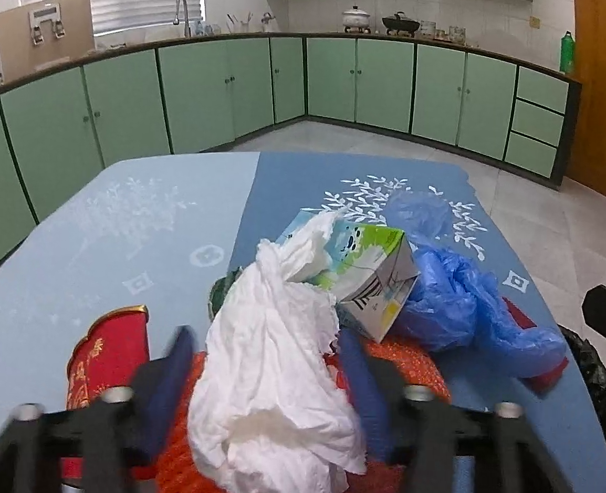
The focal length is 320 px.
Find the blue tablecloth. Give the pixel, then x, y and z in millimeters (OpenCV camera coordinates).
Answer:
(173,225), at (-138, -23, 322)

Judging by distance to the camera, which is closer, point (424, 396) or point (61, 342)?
point (424, 396)

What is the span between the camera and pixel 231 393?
3.44 inches

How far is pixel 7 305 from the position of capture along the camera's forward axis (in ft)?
0.69

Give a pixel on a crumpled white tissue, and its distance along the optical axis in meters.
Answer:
(282, 379), 0.093 meters

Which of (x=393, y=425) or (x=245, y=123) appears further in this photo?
(x=245, y=123)

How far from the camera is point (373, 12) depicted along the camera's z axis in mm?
2194

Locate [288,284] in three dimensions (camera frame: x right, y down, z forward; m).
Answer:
(-0.006, 0.017, 0.141)

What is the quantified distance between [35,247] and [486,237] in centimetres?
51.6

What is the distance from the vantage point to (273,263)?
0.475 ft

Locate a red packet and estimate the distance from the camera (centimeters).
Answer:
(108, 357), 12.0 centimeters

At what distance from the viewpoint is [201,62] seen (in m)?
1.59

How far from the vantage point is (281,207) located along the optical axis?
35.3 cm

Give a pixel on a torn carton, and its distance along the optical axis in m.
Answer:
(372, 279), 0.146 m

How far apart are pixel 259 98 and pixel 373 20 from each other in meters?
1.32

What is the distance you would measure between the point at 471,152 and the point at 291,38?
1.57m

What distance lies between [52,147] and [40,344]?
1.40m

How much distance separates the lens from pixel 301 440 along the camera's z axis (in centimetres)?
7.8

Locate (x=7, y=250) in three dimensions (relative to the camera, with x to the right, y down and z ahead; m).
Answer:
(-1.331, 0.019, 1.000)

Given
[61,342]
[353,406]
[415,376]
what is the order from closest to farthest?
[353,406] → [415,376] → [61,342]

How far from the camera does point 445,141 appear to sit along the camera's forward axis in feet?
6.67
